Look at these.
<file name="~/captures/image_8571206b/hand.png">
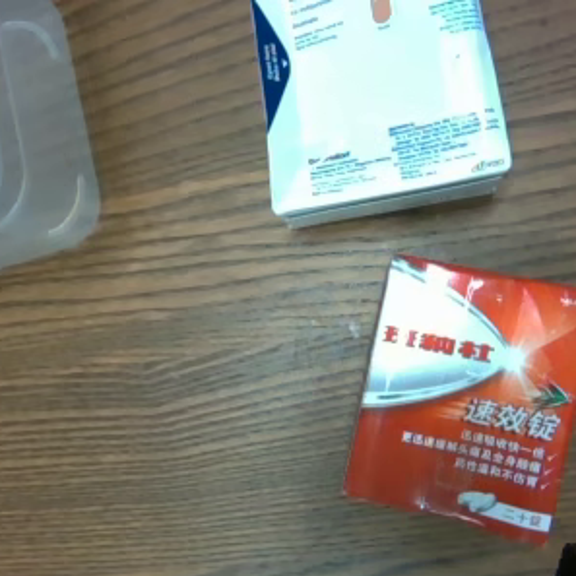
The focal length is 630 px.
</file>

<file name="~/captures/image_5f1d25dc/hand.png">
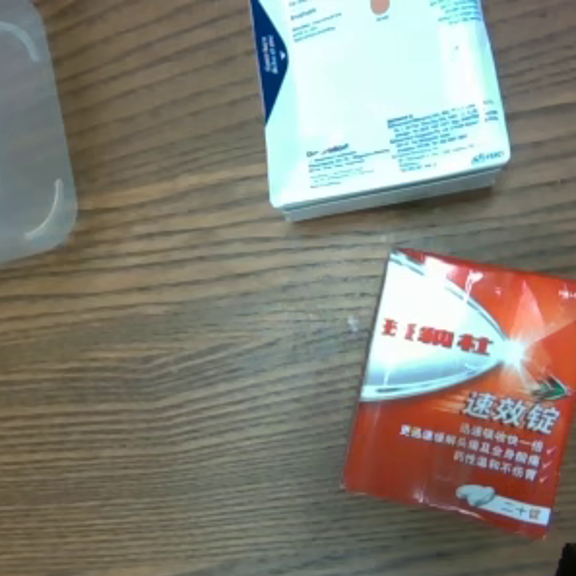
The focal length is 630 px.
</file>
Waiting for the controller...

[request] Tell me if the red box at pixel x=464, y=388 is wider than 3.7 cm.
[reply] Yes.
